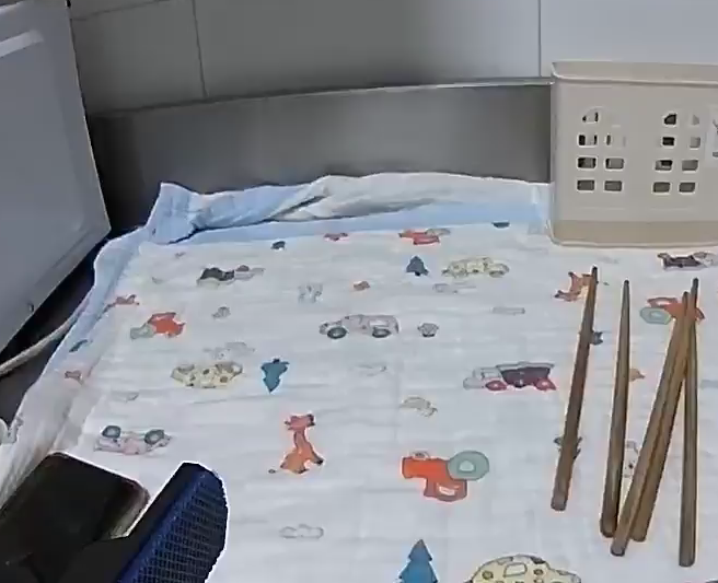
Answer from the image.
Give me the depth of the white cloth seen at (292, 360). [cm]
=> Roughly 44.2 centimeters from the viewpoint.
i need the depth for the cream holder
[cm]
=> 47.9 centimeters or so.
How far is the wooden chopsticks seen at (661, 416) from where the picture was taken? [cm]
=> Maybe 34.5 centimeters.
